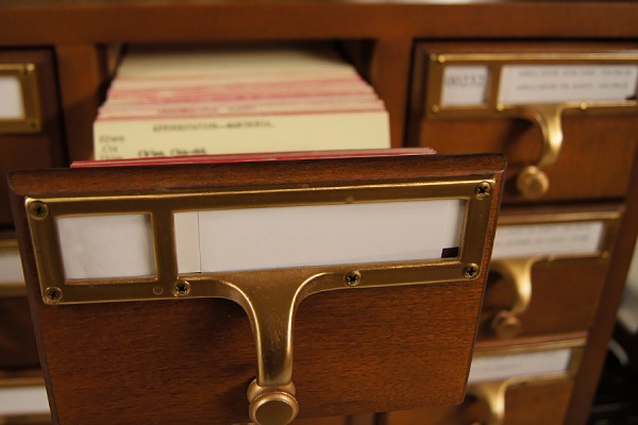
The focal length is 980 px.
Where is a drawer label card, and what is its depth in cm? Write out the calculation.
Location: (548, 239)
Opposite edges: (494, 243), (602, 235)
Apparent span = sqrt((602 - 494)**2 + (243 - 235)**2) = 108 px
Physical span ~ 5.2 cm
Depth = focal length * physical span / apparent span = 980 * 5.2 / 108 = 47.2 cm
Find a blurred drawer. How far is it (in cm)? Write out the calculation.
Location: (547, 271)
Opposite edges: (489, 339), (609, 205)
Apparent span = sqrt((609 - 489)**2 + (339 - 205)**2) = 180 px
Physical span ~ 8.8 cm
Depth = focal length * physical span / apparent span = 980 * 8.8 / 180 = 47.9 cm
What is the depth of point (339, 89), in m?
0.415
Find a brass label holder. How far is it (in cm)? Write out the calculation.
Location: (527, 262)
Opposite edges: (491, 323), (617, 210)
Apparent span = sqrt((617 - 491)**2 + (323 - 210)**2) = 169 px
Physical span ~ 8.0 cm
Depth = focal length * physical span / apparent span = 980 * 8.0 / 169 = 46.4 cm
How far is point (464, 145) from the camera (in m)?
0.438
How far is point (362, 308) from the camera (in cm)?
35.9
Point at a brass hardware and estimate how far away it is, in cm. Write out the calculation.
Location: (254, 286)
Opposite edges: (37, 267), (484, 244)
Apparent span = sqrt((484 - 37)**2 + (267 - 244)**2) = 448 px
Physical span ~ 15.6 cm
Depth = focal length * physical span / apparent span = 980 * 15.6 / 448 = 34.1 cm
